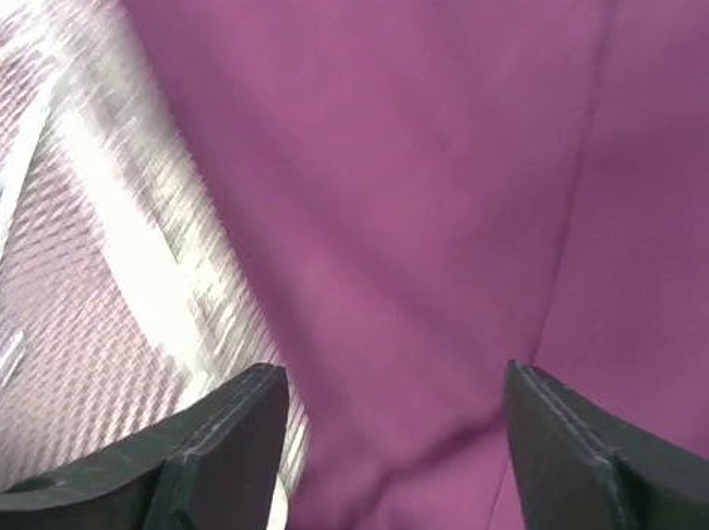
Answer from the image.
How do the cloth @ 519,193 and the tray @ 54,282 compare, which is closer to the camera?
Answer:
The cloth
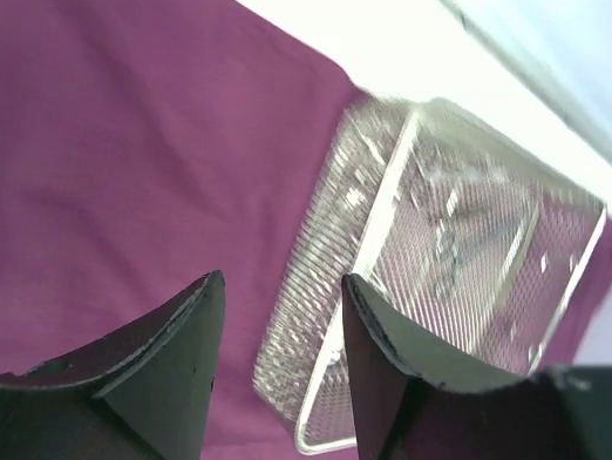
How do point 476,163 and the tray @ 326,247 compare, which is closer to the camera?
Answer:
The tray @ 326,247
